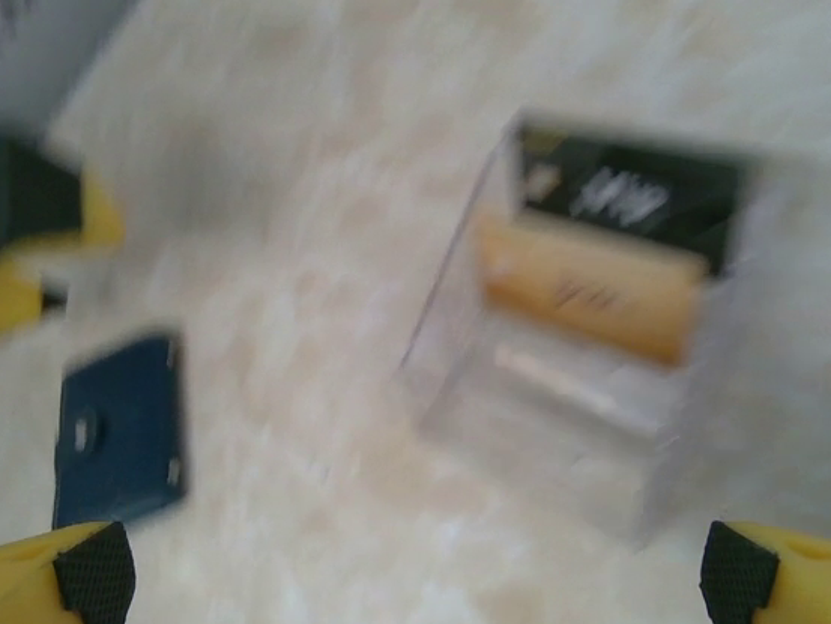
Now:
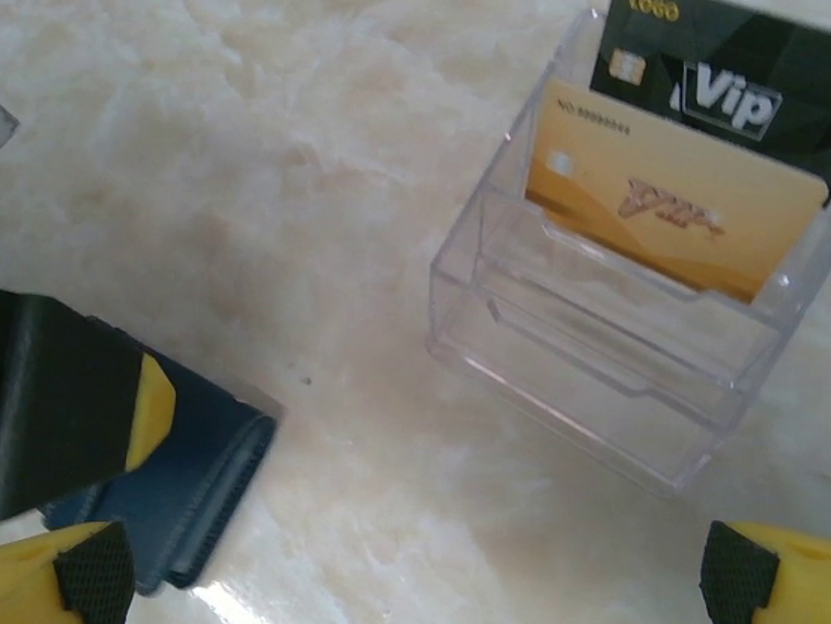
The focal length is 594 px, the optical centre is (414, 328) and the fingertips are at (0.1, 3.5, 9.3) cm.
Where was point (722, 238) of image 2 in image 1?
[632, 314]
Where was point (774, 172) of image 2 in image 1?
[664, 254]
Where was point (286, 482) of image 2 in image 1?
[313, 565]
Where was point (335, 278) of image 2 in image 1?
[343, 382]
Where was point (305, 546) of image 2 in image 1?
[330, 619]
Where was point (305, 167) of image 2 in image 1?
[313, 290]
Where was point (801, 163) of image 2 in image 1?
[684, 244]
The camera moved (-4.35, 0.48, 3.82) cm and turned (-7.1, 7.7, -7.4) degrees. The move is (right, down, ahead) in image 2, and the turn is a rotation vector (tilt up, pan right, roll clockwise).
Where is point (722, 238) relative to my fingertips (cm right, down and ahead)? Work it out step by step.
Match in image 1: (632, 314)
Lens distortion: small
Without the rotation = (632, 314) rotated by (7.1, -7.7, 7.4) degrees = (551, 264)
Shift in x = 551 - 722 = -171 px
Pixels from centre = 551 - 414 = 137 px
Depth = (focal length * move right - pixels from centre * move ahead) / shift = (594 * (-4.35) - 137 * 3.82) / (-171) = (-2583.9 - 523.34) / (-171) = -3107.24 / (-171) = 18.2 cm
Right of the camera = (x - centre x) * depth / focal length = (722 - 414) * 18.2 / 594 = 9.4 cm
Down from the camera = (y - centre y) * depth / focal length = (238 - 328) * 18.2 / 594 = -2.8 cm
Offset = (right, down, depth) - fingertips = (9.4, -2.8, 18.2) - (0.1, 3.5, 9.3) = (9.3, -6.3, 8.9) cm
Between the fingers? no
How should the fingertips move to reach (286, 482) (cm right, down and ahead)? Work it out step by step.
Match in image 1: (313, 565)
Lens distortion: small
Without the rotation = (313, 565) rotated by (7.1, -7.7, 7.4) degrees = (209, 470)
Shift in x = 209 - 286 = -77 px
Pixels from centre = 209 - 414 = -205 px
Depth = (focal length * move right - pixels from centre * move ahead) / shift = (594 * (-4.35) - (-205) * 3.82) / (-77) = (-2583.9 - (-783.1)) / (-77) = -1800.8 / (-77) = 23.4 cm
Right of the camera = (x - centre x) * depth / focal length = (286 - 414) * 23.4 / 594 = -5.0 cm
Down from the camera = (y - centre y) * depth / focal length = (482 - 328) * 23.4 / 594 = 6.1 cm
Offset = (right, down, depth) - fingertips = (-5.0, 6.1, 23.4) - (0.1, 3.5, 9.3) = (-5.1, 2.6, 14.1) cm
Between the fingers? no
